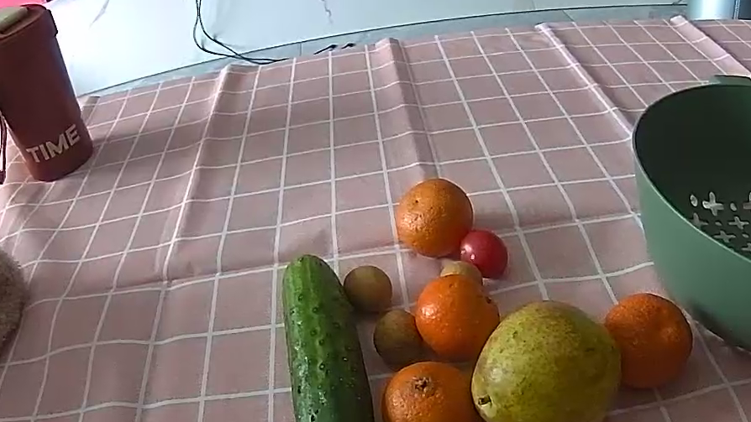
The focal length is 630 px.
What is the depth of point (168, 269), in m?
0.391
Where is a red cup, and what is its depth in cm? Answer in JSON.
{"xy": [24, 99], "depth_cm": 44.9}
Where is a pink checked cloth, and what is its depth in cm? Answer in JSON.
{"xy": [249, 200], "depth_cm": 44.3}
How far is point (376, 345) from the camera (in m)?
0.320
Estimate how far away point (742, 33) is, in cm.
61.2
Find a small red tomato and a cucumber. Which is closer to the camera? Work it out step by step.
Small red tomato: at (484, 253), depth ~ 34.9 cm
Cucumber: at (325, 372), depth ~ 27.9 cm
Comparison: 27.9 < 34.9
Closer to the camera: cucumber
